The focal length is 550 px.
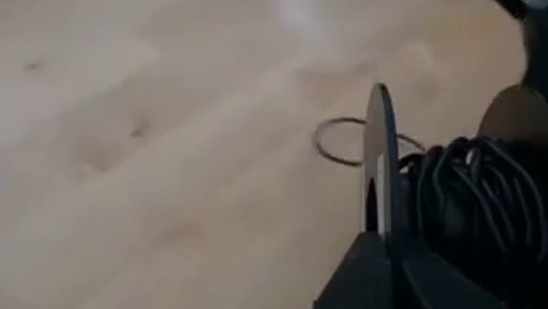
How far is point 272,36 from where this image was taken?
14.05 inches

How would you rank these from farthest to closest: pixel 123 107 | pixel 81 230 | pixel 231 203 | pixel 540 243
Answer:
pixel 123 107, pixel 231 203, pixel 81 230, pixel 540 243

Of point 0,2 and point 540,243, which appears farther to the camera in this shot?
point 0,2

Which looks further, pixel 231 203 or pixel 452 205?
pixel 231 203

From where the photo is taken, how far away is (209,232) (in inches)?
9.26

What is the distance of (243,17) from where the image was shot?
14.44 inches

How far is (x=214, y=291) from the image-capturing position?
0.705ft

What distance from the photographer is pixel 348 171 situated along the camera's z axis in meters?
0.28

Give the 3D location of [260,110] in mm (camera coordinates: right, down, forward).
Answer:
(-6, -24, 300)

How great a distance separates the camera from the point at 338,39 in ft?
1.21

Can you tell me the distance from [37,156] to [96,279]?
0.07 meters

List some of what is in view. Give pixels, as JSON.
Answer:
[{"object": "cord", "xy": [481, 205]}]

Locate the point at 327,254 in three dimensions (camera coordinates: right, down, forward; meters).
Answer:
(0.024, 0.043, 0.235)

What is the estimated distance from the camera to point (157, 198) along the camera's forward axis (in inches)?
9.63

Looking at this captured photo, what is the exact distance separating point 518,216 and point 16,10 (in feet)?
1.01

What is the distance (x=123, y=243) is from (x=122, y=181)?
0.03 metres

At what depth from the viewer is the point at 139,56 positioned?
318mm

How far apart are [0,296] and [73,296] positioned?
23mm
